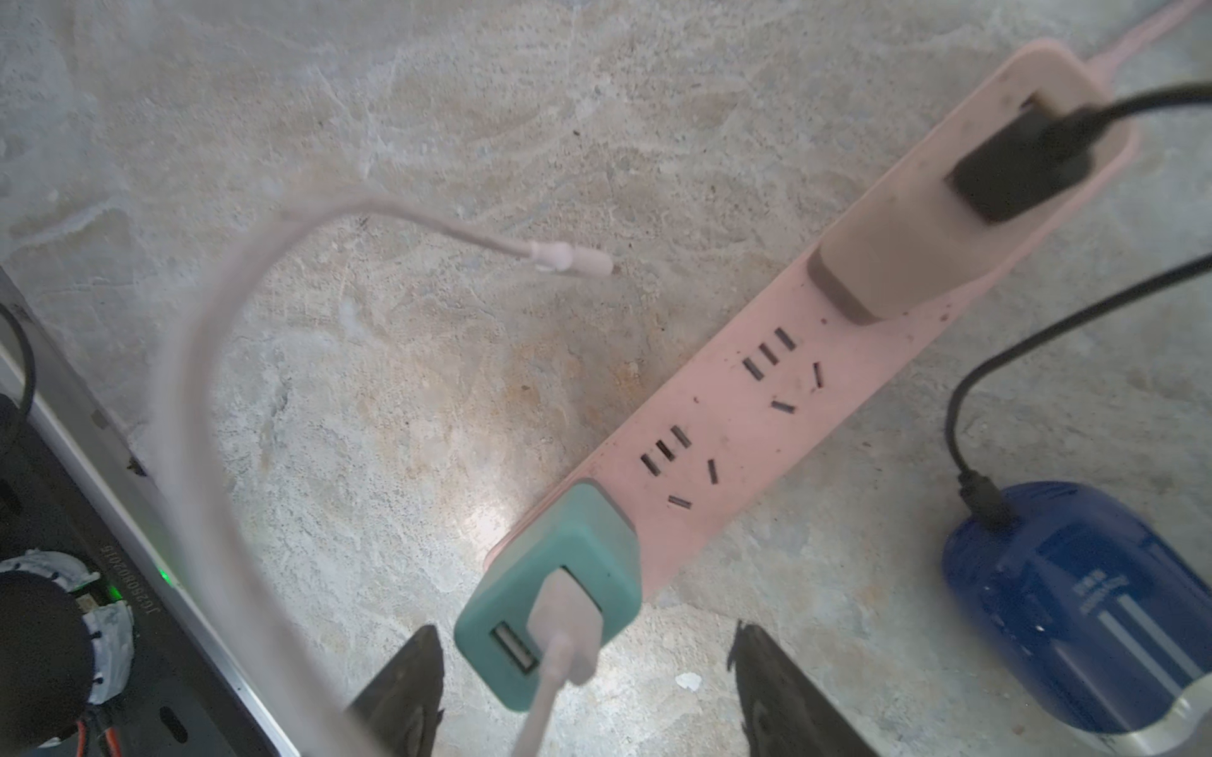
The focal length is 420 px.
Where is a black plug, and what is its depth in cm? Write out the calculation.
Position in the image: (1033, 159)
Endpoints: (1005, 126), (1058, 193)
Span in pixels = sqrt((1058 - 1005)^2 + (193 - 126)^2) = 85 px
Real span: about 1.3 cm
Depth = focal length * real span / span in pixels = 420 * 1.3 / 85 = 6.4 cm
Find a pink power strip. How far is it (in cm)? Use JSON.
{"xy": [789, 369], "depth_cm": 13.1}
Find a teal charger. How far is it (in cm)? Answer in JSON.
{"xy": [582, 540], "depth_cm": 9.2}
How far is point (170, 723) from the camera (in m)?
0.170
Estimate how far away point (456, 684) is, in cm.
17.2
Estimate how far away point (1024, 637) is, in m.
0.129
